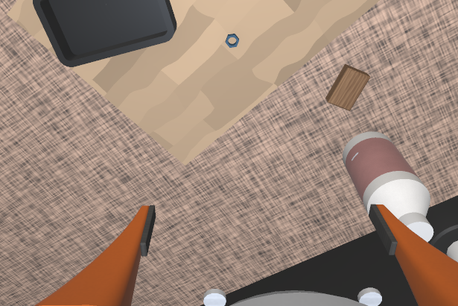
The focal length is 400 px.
Q: Forward distance along the tool axis, fingertips to the tray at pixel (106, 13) (cm)? Digits only.
A: 30
Q: How far should the end effector advance along its axis to be level with the nut (cm)? Digits only.
A: 30
Q: Would you say the end effector should go up or down, in its camera view, to point directly at the tray?
A: up
Q: what sideways move puts the gripper in line with the block (cm)? Digits only. Use signs: + is right.
A: 12
